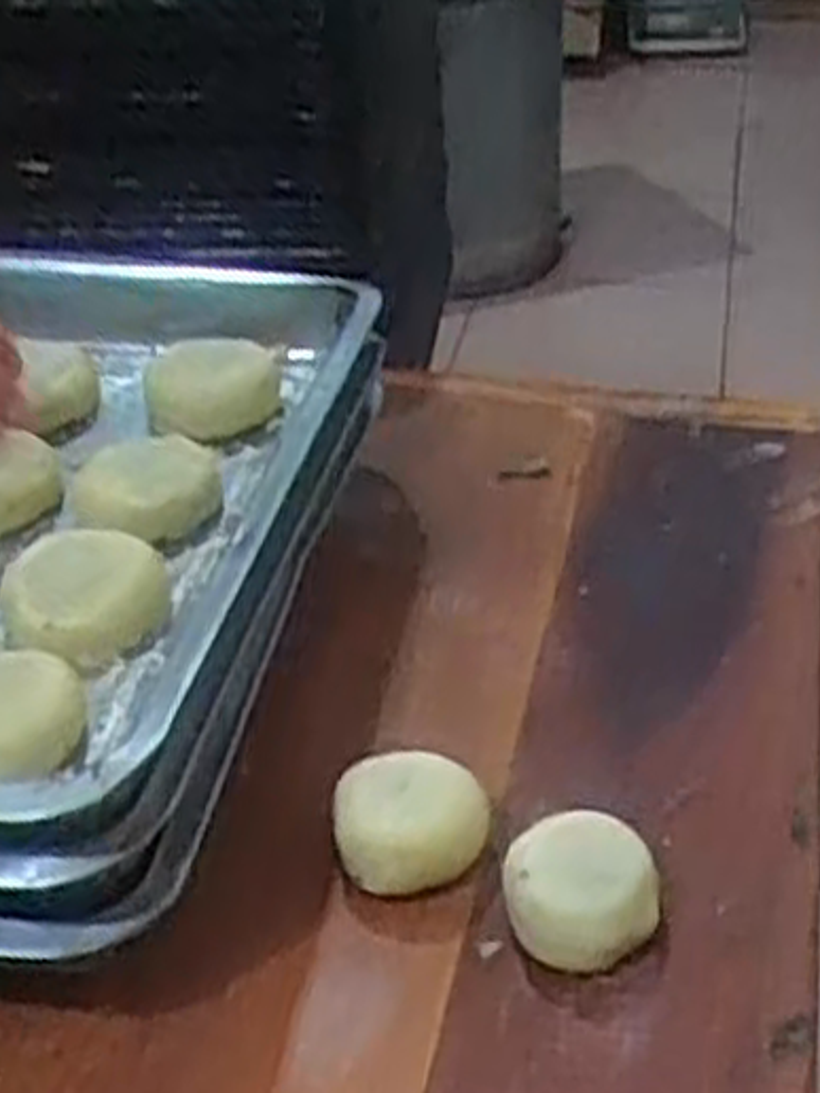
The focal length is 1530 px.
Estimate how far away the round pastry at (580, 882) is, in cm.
52.6
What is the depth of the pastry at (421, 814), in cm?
55.1
